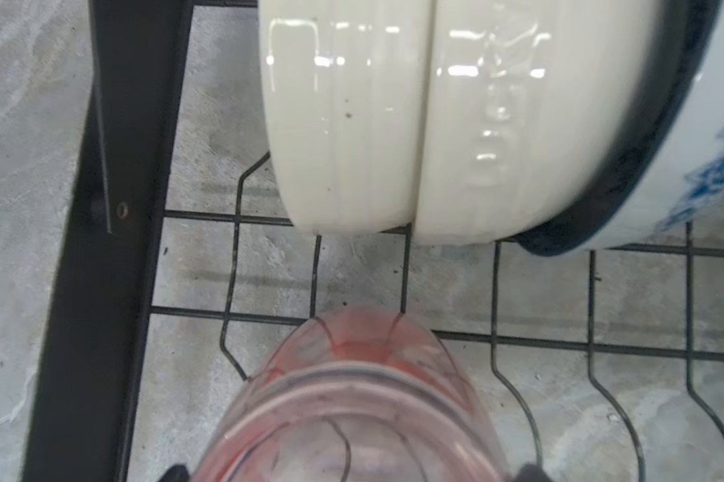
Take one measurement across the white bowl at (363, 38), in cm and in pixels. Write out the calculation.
Real size ≈ 3.4 cm
Edges: (259, 31), (427, 43)
Apparent size = √((427 − 259)² + (43 − 31)²) = 168 px
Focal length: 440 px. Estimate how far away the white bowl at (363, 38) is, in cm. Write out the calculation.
Depth = focal length × real size / apparent size = 440 × 3.4 / 168 = 8.9 cm
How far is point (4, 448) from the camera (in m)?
0.20
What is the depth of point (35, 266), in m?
0.21
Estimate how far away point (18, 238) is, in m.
0.21
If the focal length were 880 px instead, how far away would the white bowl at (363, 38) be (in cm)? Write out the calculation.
Depth = focal length × real size / apparent size = 880 × 3.4 / 168 = 17.8 cm
